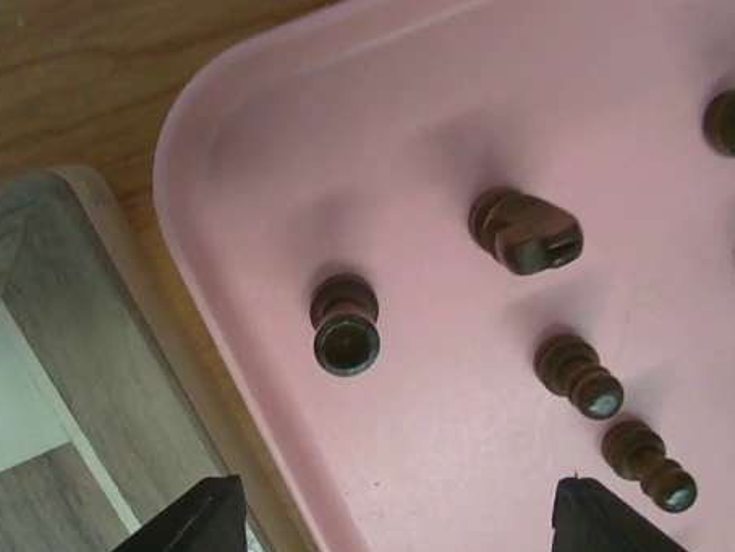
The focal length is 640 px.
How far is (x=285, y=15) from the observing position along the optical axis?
0.147 meters

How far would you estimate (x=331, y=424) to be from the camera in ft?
0.544

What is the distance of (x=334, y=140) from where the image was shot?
0.150 meters

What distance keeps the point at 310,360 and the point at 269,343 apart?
11mm

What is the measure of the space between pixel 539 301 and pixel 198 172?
0.090 metres

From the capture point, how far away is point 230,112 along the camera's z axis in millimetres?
146

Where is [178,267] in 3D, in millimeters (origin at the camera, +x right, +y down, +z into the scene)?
(-42, -2, 143)

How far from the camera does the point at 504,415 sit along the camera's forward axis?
6.66 inches

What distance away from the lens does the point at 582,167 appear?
0.156 m

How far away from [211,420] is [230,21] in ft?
0.300

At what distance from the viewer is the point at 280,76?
0.144 metres

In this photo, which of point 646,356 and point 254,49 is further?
point 646,356

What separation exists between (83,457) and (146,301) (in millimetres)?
37

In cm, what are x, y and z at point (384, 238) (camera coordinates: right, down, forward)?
(0.4, -0.9, 15.6)

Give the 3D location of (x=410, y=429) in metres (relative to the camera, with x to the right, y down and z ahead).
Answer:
(0.012, 0.041, 0.168)

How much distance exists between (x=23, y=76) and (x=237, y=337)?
76 mm

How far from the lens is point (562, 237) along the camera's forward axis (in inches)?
4.77

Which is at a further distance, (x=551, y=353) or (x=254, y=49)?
(x=551, y=353)

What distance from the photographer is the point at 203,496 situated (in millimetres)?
84

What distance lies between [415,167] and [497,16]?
0.040 m
